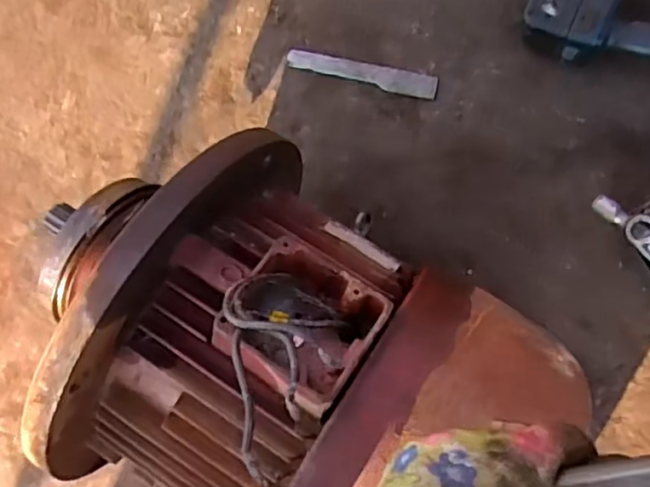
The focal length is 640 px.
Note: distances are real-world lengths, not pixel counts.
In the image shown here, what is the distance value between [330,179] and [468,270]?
19.6 centimetres

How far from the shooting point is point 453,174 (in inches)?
29.01

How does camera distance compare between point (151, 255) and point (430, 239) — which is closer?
point (151, 255)

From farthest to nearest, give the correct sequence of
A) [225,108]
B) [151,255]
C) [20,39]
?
[20,39]
[225,108]
[151,255]

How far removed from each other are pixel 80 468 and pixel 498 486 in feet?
1.403

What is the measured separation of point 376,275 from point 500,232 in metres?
0.257

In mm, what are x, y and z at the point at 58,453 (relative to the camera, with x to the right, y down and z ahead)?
(-210, 166, 501)

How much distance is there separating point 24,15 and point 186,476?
70.2cm

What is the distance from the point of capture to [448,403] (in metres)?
0.443

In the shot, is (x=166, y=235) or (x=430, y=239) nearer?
(x=166, y=235)

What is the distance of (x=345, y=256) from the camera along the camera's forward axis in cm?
52.3

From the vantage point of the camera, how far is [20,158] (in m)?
0.897

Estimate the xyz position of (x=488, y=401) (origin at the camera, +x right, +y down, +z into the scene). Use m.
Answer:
(0.115, 0.111, 0.447)

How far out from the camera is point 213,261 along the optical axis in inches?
19.09

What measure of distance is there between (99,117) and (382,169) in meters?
0.400

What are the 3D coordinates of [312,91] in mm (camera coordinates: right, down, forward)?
(-16, -187, 780)

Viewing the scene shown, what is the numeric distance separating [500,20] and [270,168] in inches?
12.85

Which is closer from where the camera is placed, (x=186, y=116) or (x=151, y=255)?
(x=151, y=255)

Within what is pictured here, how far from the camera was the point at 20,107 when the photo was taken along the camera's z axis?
89.5 centimetres

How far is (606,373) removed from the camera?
692 millimetres

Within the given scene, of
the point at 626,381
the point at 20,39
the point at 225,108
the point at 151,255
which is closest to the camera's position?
the point at 151,255

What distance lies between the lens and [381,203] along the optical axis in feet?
2.491

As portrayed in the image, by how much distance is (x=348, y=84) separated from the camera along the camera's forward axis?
2.525ft
